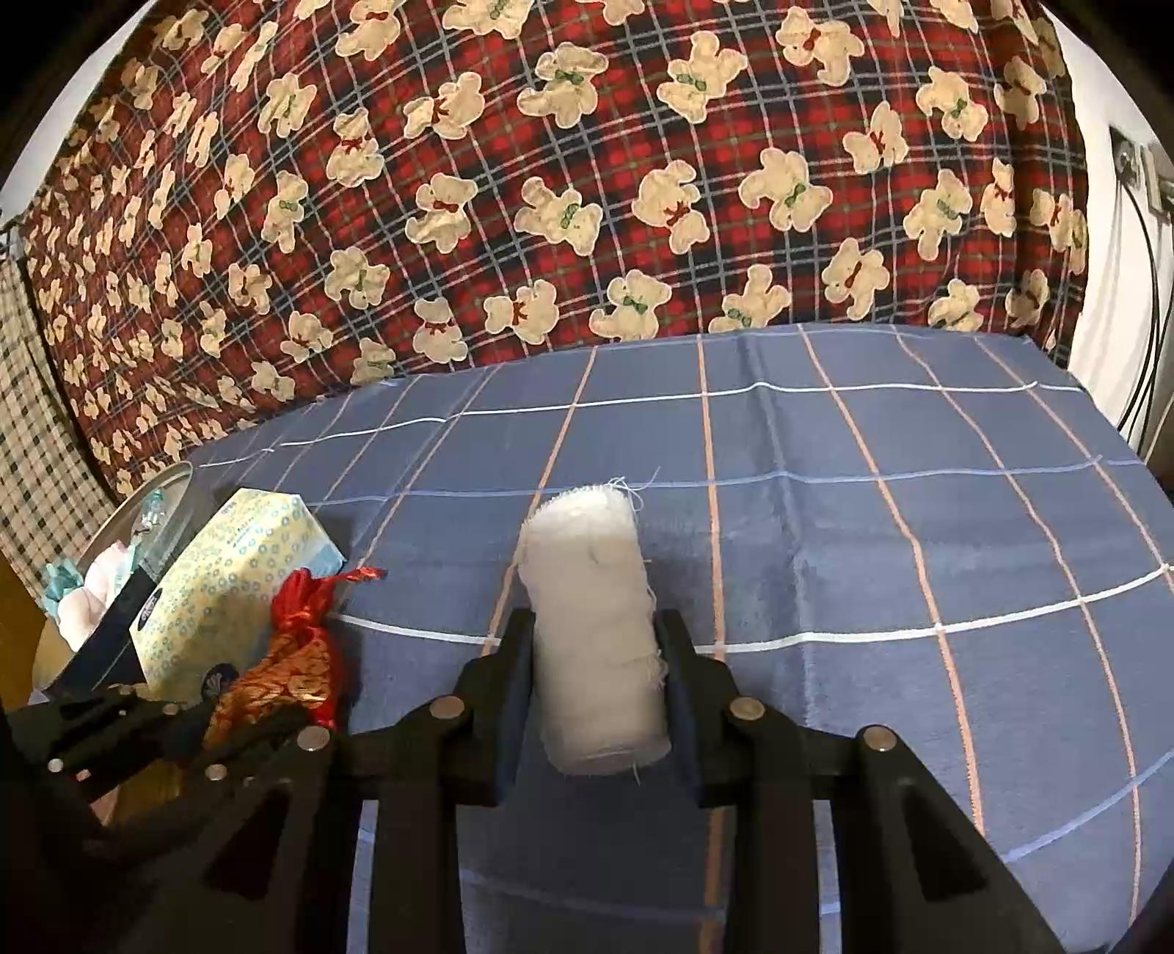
> Any idea how wide the white gauze roll located at x=595, y=632 is?
About 1.2 in.
> Out of the red plaid bear-print cloth located at x=588, y=184 and the white gauze roll located at x=595, y=632, which is closer in?
The white gauze roll.
